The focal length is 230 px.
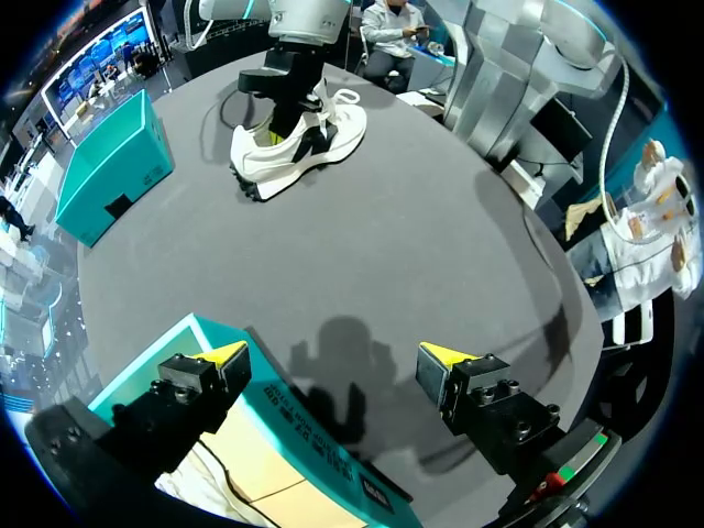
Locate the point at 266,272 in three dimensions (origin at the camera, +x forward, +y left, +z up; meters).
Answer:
(0.320, 0.111, -0.013)

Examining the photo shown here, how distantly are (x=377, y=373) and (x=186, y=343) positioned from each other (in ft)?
0.75

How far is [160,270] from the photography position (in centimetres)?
30.5

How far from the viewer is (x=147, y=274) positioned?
29.9cm

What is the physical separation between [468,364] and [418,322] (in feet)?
0.81

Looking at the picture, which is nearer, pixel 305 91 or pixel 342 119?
pixel 305 91

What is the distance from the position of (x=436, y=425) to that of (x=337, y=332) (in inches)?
7.93

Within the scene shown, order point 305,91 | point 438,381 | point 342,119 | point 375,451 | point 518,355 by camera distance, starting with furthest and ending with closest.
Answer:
point 342,119
point 518,355
point 305,91
point 375,451
point 438,381

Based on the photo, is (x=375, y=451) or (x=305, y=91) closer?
(x=375, y=451)

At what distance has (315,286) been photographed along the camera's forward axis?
0.32m

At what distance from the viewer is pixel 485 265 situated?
1.144 feet

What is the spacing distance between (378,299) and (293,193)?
0.22 meters

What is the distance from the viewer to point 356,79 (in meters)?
0.56

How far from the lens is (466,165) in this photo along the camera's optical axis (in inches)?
17.18

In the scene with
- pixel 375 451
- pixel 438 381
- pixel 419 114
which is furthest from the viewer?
pixel 419 114

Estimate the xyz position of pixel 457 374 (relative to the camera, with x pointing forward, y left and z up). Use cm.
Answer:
(7.2, -4.2, -4.1)

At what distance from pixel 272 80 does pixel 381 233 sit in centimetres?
27.3

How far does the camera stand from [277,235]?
342 millimetres

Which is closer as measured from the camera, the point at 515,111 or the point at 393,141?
the point at 393,141

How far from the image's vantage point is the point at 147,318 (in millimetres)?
273

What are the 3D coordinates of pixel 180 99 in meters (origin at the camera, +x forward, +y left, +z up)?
(0.519, 0.589, 0.590)

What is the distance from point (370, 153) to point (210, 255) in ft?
1.13

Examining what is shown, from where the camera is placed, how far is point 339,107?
0.36 meters
